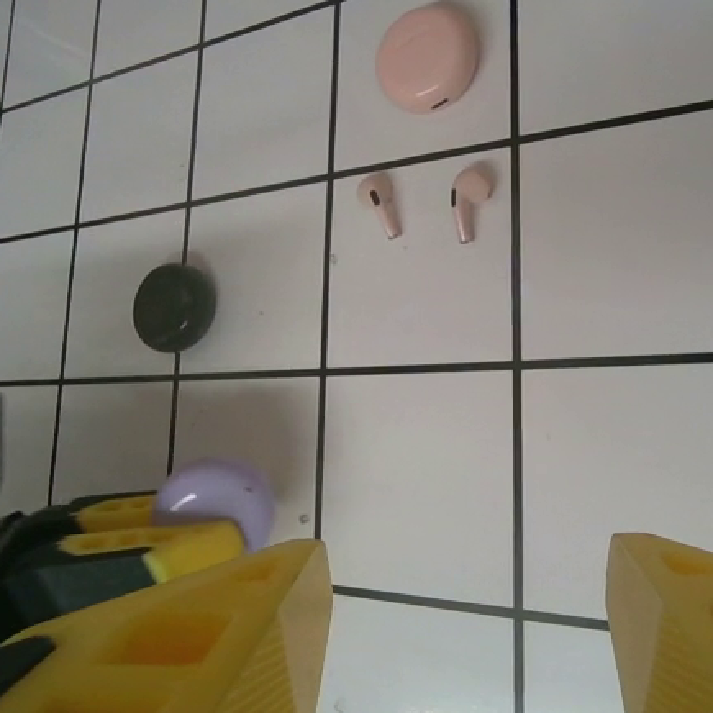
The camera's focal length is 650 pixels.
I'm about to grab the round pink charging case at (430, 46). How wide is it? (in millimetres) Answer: about 48mm
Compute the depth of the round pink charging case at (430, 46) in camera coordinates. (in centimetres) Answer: about 29.4cm
